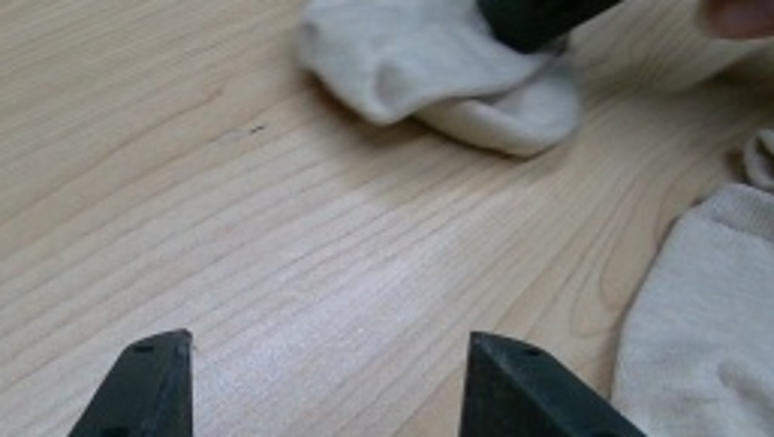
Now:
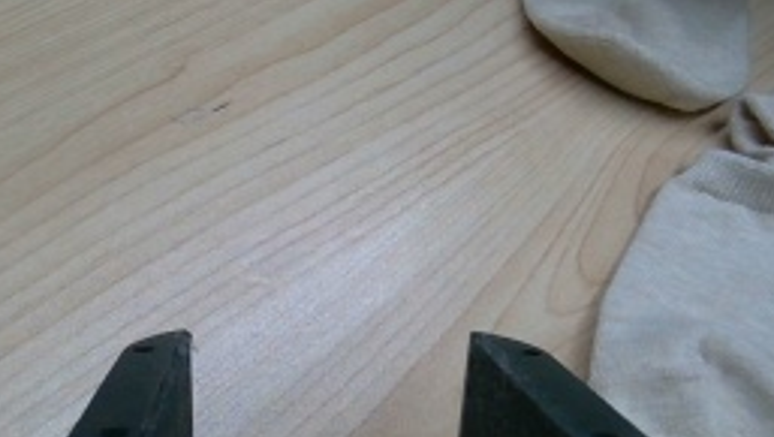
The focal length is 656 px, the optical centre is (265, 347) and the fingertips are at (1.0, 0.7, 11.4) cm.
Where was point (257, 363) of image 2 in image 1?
[294, 374]
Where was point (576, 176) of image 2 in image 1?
[597, 204]
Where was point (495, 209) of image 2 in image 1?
[520, 234]
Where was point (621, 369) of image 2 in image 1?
[643, 389]
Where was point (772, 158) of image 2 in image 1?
out of view
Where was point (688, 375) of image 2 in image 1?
[707, 397]
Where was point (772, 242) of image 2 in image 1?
out of view
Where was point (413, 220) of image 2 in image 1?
[442, 242]
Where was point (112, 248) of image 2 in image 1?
[155, 261]
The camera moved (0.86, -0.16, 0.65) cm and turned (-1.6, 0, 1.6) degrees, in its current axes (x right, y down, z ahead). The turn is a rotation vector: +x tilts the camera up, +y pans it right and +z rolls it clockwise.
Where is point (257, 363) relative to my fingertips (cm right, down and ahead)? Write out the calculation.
Same point in image 1: (294, 374)
Lens distortion: small
Corrected for the turn = (294, 374) rotated by (1.6, 0, -1.6) degrees = (294, 355)
Parallax in x = 294 - 257 = 37 px
Pixels from centre = 294 - 265 = 29 px
Depth = (focal length * move right - pixels from centre * move ahead) / parallax = (656 * 0.86 - 29 * 0.65) / 37 = (564.16 - 18.85) / 37 = 545.31 / 37 = 14.7 cm
Right of the camera = (x - centre x) * depth / focal length = (257 - 265) * 14.7 / 656 = -0.2 cm
Down from the camera = (y - centre y) * depth / focal length = (363 - 347) * 14.7 / 656 = 0.4 cm
From the fingertips = (right, down, depth) - fingertips = (-0.2, 0.4, 14.7) - (1.0, 0.7, 11.4) = (-1.2, -0.3, 3.3) cm
Is that point where the fingertips would close? no
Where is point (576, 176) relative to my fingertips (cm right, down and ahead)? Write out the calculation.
Same point in image 1: (597, 204)
Lens distortion: small
Corrected for the turn = (597, 204) rotated by (1.6, 0, -1.6) degrees = (595, 175)
Parallax in x = 595 - 576 = 19 px
Pixels from centre = 595 - 265 = 330 px
Depth = (focal length * move right - pixels from centre * move ahead) / parallax = (656 * 0.86 - 330 * 0.65) / 19 = (564.16 - 214.5) / 19 = 349.66 / 19 = 18.4 cm
Right of the camera = (x - centre x) * depth / focal length = (576 - 265) * 18.4 / 656 = 8.7 cm
Down from the camera = (y - centre y) * depth / focal length = (176 - 347) * 18.4 / 656 = -4.8 cm
From the fingertips = (right, down, depth) - fingertips = (8.7, -4.8, 18.4) - (1.0, 0.7, 11.4) = (7.7, -5.5, 7.0) cm
Is that point where the fingertips would close? no
